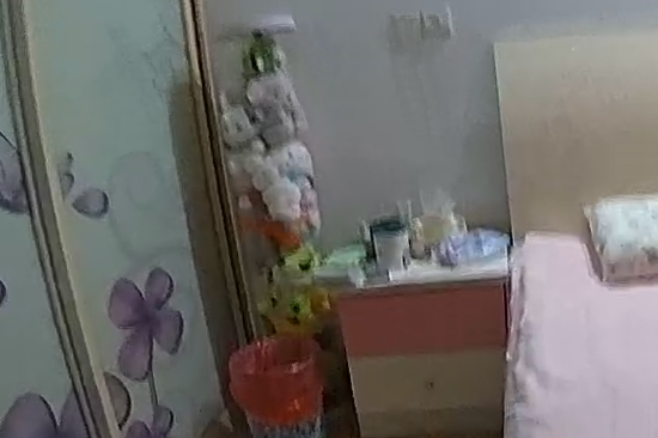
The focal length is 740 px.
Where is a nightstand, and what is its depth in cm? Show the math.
Location: (422, 336)
Endpoints: (419, 265), (434, 435)
Apparent size = sqrt((434 - 419)^2 + (435 - 265)^2) = 171 px
True size ≈ 46.5 cm
Depth = focal length * true size / apparent size = 740 * 46.5 / 171 = 201.2 cm
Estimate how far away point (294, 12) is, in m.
2.06
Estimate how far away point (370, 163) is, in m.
2.15
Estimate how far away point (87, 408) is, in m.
1.51
